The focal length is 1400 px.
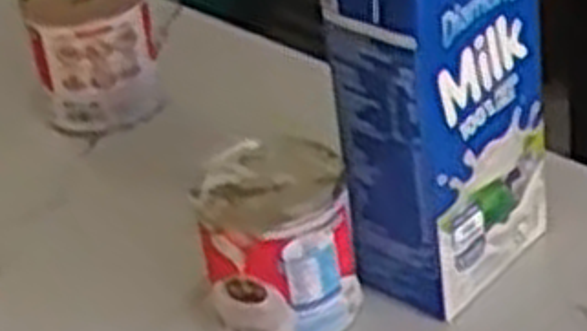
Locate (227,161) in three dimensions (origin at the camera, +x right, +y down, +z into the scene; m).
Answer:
(-0.030, -0.002, 0.662)

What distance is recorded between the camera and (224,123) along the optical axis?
0.855 meters

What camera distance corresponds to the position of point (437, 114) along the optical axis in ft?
2.006

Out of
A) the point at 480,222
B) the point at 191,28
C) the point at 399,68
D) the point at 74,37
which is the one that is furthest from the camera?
the point at 191,28

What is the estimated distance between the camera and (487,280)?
0.687 metres

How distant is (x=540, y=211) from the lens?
704 millimetres

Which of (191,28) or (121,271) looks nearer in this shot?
(121,271)

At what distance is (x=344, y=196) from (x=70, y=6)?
25.1 cm

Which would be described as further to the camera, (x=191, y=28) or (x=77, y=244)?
(x=191, y=28)

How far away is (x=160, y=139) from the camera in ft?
2.786

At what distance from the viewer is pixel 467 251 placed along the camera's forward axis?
66.8 centimetres

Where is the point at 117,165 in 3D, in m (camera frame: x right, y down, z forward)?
(-0.105, 0.000, 0.861)

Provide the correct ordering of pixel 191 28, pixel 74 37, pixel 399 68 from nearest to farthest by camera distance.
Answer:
pixel 399 68, pixel 74 37, pixel 191 28

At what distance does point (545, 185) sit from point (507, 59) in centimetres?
9.2

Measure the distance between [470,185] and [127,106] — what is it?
25.4cm

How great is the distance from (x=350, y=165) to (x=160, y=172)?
22.1 cm

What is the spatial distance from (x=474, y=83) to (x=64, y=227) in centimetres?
30.1

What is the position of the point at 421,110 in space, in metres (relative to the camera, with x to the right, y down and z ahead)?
(0.055, -0.024, 0.605)

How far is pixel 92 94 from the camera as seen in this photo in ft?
2.655

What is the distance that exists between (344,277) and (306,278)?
0.025 metres

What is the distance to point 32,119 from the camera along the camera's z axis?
0.837 metres

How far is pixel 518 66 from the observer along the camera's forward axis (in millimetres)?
643
